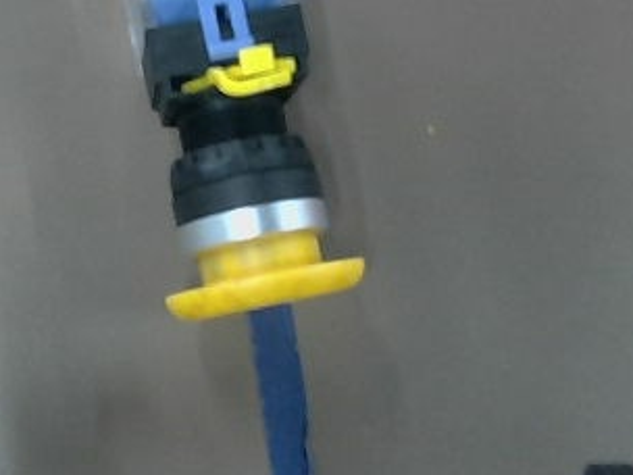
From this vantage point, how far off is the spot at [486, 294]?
Approximately 22.0 cm.
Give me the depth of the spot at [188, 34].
It's 17.5 cm away.
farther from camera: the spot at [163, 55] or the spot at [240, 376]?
Farther: the spot at [240, 376]
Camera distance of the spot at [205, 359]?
The spot at [205, 359] sits about 20.5 cm away.
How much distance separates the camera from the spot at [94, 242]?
Around 20.3 cm.
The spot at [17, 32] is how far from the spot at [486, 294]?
Just about 11.7 cm.
